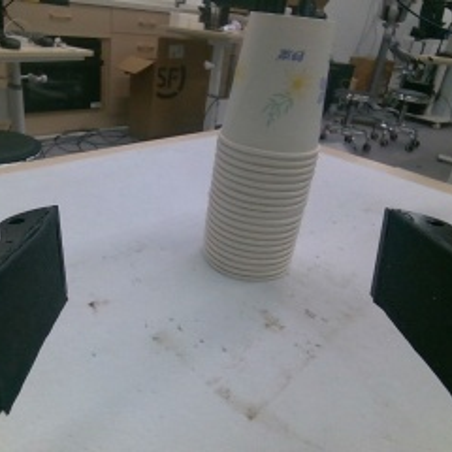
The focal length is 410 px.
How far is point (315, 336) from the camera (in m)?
0.258
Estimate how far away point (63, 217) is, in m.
0.366
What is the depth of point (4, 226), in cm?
9.4
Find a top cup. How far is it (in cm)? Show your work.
Pixel: (272, 117)
Edge pixels: (234, 75), (325, 89)
Span in pixels = √((325 - 234)² + (89 - 75)²) = 92 px
Actual span ≈ 5.8 cm
Distance from the camera = focal length · actual span / span in pixels = 410 · 5.8 / 92 = 25.8 cm
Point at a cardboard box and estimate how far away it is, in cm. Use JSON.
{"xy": [166, 78], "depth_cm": 258.5}
